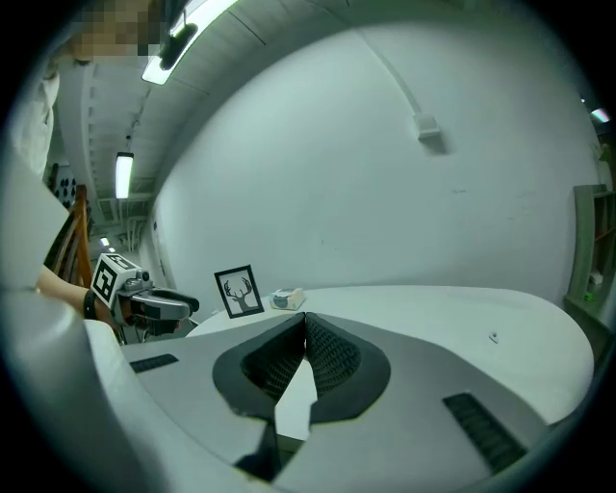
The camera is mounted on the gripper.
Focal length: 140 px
Q1. How far back is the point at (232,267) relative to the wall at (337,173), as seen by the camera? (Unit: metres) Just the number. If something is missing from the image, reply 'unknown'.
A1. 0.405

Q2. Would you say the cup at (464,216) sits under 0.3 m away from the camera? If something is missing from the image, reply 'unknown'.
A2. unknown

